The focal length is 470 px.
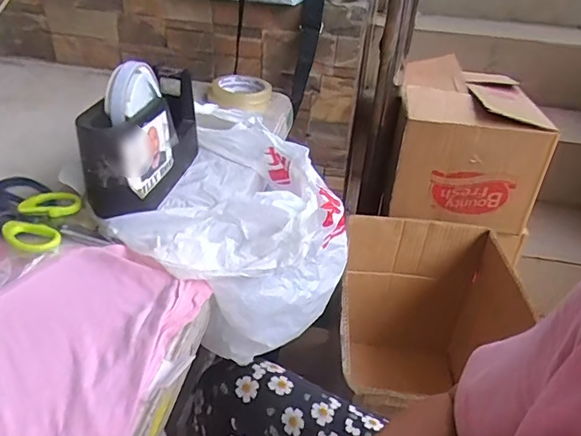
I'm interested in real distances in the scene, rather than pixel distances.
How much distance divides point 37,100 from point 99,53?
0.960 ft

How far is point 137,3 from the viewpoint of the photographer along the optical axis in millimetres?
867

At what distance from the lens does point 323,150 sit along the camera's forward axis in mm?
921

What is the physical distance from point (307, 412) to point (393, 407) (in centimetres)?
14.3

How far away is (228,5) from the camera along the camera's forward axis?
79.5cm

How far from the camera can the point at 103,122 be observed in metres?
0.435

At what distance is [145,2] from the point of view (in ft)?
2.841

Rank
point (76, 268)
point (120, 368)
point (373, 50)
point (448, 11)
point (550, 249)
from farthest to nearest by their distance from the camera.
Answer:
point (448, 11) → point (373, 50) → point (550, 249) → point (76, 268) → point (120, 368)

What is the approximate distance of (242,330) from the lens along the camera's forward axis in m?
0.430

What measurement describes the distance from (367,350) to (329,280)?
56.5 centimetres

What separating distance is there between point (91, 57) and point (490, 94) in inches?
31.09

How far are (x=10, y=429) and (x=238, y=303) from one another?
0.187 meters

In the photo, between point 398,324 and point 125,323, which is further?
point 398,324

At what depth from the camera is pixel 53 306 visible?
364 millimetres

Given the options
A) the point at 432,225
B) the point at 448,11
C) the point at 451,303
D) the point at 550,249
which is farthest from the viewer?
the point at 448,11

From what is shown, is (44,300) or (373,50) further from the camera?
(373,50)

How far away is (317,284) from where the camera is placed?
46.1cm

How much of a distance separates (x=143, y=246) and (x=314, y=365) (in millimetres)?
648

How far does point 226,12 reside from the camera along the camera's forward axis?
0.808 metres

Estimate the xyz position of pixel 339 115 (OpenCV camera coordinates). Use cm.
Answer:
(9.0, -19.1, 87.1)

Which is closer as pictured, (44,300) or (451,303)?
(44,300)

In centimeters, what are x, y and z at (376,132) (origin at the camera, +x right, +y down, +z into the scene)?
(18.8, -18.8, 102.1)

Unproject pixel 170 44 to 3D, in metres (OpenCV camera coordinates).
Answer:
(-0.229, -0.331, 0.890)
